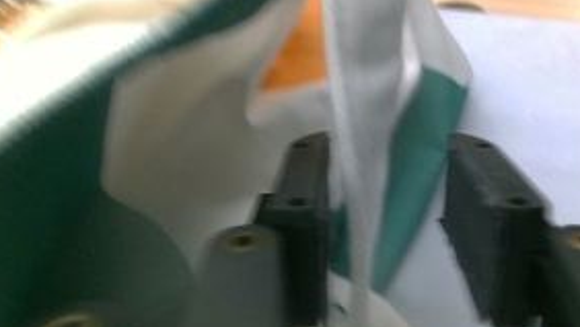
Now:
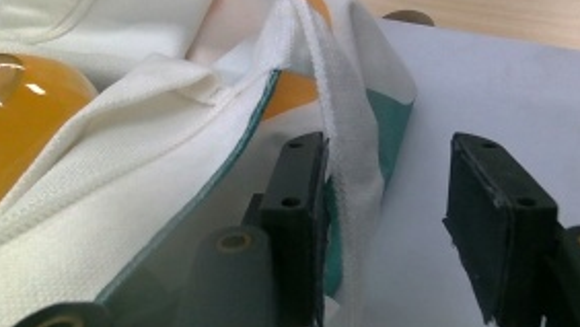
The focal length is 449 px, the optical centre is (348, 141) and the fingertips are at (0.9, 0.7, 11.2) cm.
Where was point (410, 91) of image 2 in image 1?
[466, 71]
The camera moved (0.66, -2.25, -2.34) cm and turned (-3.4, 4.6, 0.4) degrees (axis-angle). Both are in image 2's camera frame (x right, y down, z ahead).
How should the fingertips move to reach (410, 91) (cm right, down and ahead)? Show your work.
Same point in image 1: (466, 71)
Lens distortion: small
With the camera's turn undone = (466, 71) rotated by (3.4, -4.6, -0.4) degrees = (429, 44)
Disparity in y = 44 - 91 = -47 px
Pixels from centre = 44 - 141 = -97 px
Depth = (focal length * move down - pixels from centre * move ahead) / disparity = (449 * (-2.25) - (-97) * (-2.34)) / (-47) = (-1010.25 - 226.98) / (-47) = -1237.23 / (-47) = 26.3 cm
Right of the camera = (x - centre x) * depth / focal length = (410 - 348) * 26.3 / 449 = 3.6 cm
Down from the camera = (y - centre y) * depth / focal length = (91 - 141) * 26.3 / 449 = -2.9 cm
Offset = (right, down, depth) - fingertips = (3.6, -2.9, 26.3) - (0.9, 0.7, 11.2) = (2.7, -3.6, 15.1) cm
If I closed now, would that point be between the fingertips? no
